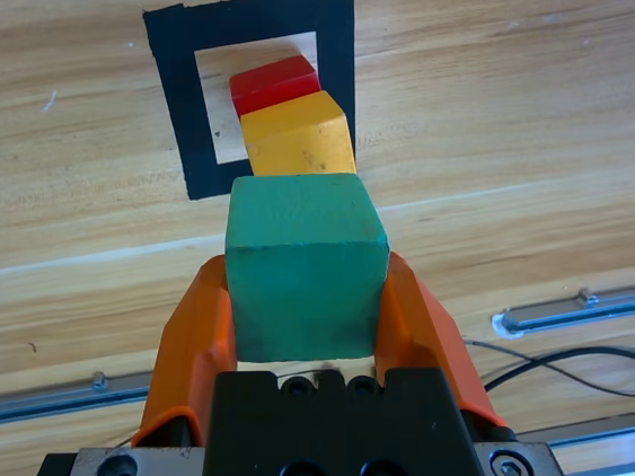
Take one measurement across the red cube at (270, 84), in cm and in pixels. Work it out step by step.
Actual span ~ 3.8 cm
Edges: (232, 97), (314, 70)
Apparent span = sqrt((314 - 232)**2 + (97 - 70)**2) = 86 px
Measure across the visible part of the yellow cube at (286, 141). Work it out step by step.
Actual span ~ 4.0 cm
Edges: (247, 150), (347, 129)
Apparent span = sqrt((347 - 247)**2 + (150 - 129)**2) = 102 px
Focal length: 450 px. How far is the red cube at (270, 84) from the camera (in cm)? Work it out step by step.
Depth = focal length * actual span / apparent span = 450 * 3.8 / 86 = 19.9 cm
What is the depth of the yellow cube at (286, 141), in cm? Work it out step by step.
Depth = focal length * actual span / apparent span = 450 * 4.0 / 102 = 17.6 cm
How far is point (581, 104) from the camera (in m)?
0.262
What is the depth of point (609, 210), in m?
0.310
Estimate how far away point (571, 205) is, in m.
0.304
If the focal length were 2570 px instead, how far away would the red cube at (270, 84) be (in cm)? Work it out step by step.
Depth = focal length * actual span / apparent span = 2570 * 3.8 / 86 = 113.6 cm
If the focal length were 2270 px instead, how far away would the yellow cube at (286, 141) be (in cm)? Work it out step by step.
Depth = focal length * actual span / apparent span = 2270 * 4.0 / 102 = 89.0 cm
